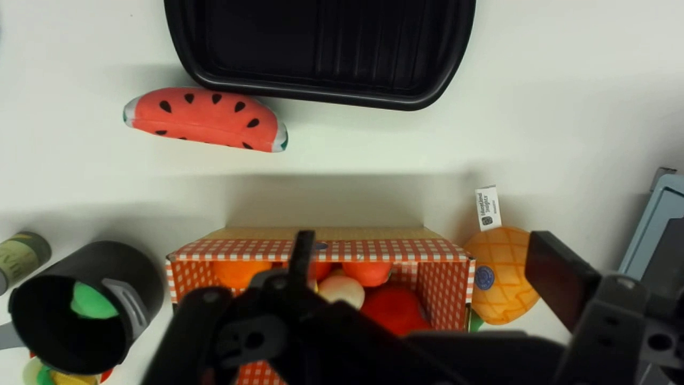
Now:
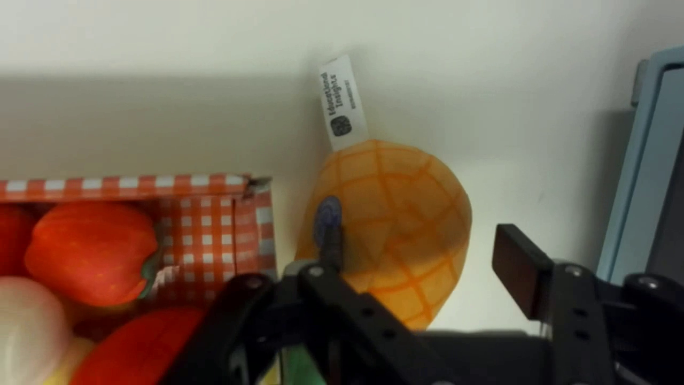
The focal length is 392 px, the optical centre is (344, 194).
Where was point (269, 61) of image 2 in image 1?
[440, 168]
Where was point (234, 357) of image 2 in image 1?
on the gripper
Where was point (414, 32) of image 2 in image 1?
[521, 152]
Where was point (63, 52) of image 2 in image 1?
[339, 165]
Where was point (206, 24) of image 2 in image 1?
[410, 151]
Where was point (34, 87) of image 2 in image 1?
[323, 181]
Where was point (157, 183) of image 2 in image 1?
[428, 259]
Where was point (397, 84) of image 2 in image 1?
[508, 178]
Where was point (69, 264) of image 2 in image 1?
[364, 275]
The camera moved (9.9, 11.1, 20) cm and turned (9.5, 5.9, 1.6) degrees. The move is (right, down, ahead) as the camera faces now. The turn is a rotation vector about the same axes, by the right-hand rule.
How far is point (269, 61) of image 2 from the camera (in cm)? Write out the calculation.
In image 1: (440, 168)
Lens distortion: small
With the camera's turn undone = (440, 168) rotated by (-9.5, -5.9, -1.6) degrees = (398, 231)
Disparity in y = 231 - 61 = 170 px
Pixels from centre = 231 - 194 = 37 px
Depth = (focal length · move down - pixels from centre · move ahead) / disparity = (392 · 11.1 - 37 · 20) / 170 = (4351.2 - 740) / 170 = 3611.2 / 170 = 21.2 cm
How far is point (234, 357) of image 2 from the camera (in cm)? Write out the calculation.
In image 1: it moves with the camera, so can't triangulate
Depth by eye ≈ 8.9 cm
